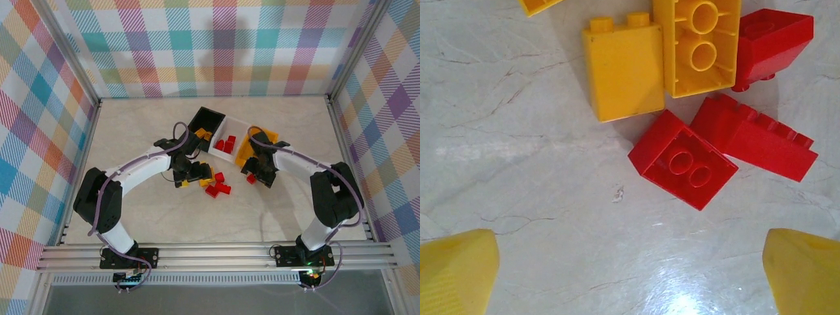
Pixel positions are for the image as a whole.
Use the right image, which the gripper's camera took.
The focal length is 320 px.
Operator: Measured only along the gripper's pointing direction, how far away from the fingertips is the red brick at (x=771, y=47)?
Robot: The red brick at (x=771, y=47): 66 mm.
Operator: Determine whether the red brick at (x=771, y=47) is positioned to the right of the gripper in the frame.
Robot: yes
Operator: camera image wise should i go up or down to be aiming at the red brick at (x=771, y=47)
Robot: Up from the camera's view.
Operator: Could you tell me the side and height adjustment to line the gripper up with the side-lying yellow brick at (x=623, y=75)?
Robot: That's 3 mm to the left and 32 mm up.
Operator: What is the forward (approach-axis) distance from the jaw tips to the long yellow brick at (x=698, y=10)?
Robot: I'd say 70 mm.
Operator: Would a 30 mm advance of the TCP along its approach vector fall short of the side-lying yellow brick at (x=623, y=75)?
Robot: yes
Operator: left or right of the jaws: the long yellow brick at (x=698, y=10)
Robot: Pretty sure it's right.
